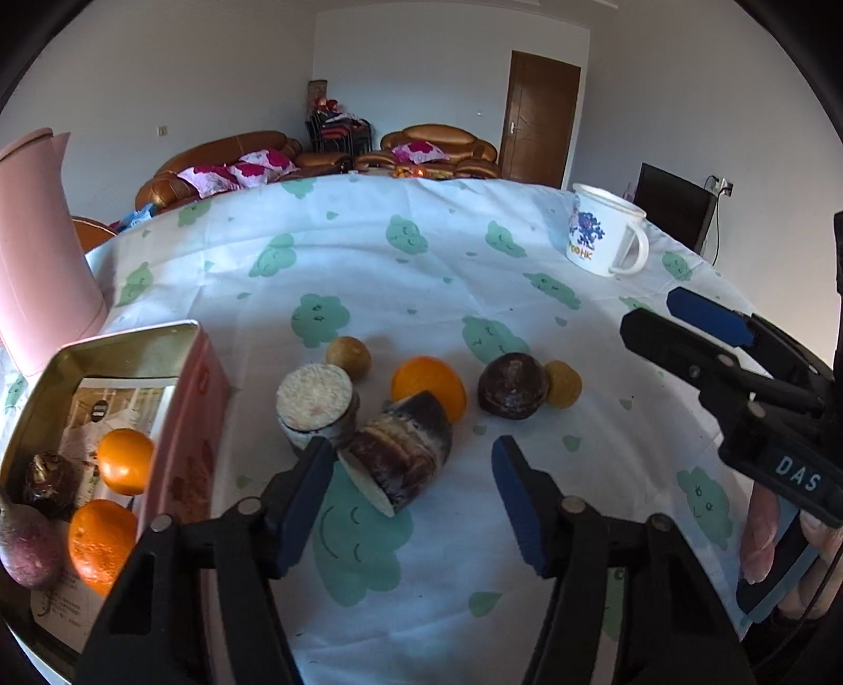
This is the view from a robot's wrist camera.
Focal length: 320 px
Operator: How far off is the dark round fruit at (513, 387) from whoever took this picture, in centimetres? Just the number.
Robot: 16.4
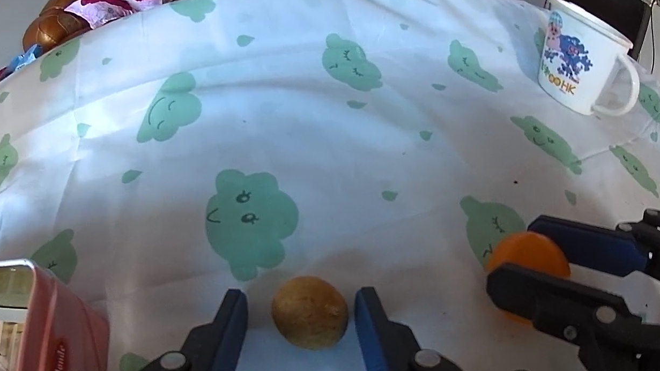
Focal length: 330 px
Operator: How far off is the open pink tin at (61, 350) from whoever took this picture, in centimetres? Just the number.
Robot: 8.4
